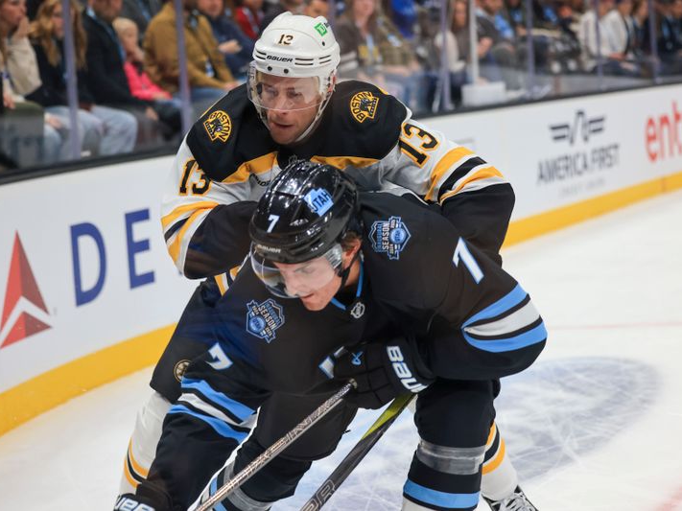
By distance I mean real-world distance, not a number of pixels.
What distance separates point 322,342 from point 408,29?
30.3 ft

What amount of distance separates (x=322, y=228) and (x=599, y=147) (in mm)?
11913

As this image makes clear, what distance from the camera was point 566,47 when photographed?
15.9m

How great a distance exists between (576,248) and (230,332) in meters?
9.21

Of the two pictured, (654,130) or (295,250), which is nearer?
(295,250)

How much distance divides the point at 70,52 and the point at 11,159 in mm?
840

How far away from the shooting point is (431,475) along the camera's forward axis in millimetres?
4293

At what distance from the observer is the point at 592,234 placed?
14218 millimetres

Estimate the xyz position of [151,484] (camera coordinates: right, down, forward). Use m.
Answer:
(-0.34, 0.41, 3.94)

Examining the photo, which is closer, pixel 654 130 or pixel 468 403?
pixel 468 403

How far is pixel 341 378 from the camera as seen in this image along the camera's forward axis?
437 centimetres

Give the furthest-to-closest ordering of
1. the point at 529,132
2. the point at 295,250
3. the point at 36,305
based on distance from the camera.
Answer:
the point at 529,132, the point at 36,305, the point at 295,250

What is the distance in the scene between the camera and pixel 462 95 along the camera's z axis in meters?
13.8

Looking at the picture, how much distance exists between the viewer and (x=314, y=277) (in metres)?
3.89

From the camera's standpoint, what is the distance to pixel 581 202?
15.2 meters

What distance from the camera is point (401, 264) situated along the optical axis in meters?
4.01

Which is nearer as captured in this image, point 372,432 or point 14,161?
point 372,432

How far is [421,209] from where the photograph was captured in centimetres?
423

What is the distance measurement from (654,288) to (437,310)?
701cm

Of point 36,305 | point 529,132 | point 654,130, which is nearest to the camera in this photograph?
point 36,305

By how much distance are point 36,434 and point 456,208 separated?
3.09 m

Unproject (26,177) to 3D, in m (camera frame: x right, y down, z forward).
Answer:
(-1.15, -0.28, 8.04)

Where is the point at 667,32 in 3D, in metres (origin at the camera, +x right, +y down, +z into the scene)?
(2.70, -1.85, 18.20)
